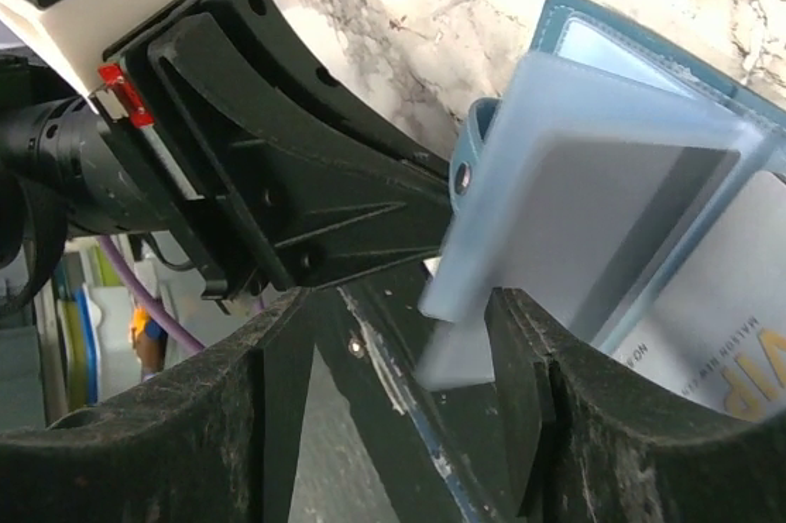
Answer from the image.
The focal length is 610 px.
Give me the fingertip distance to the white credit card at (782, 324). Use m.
0.087 m
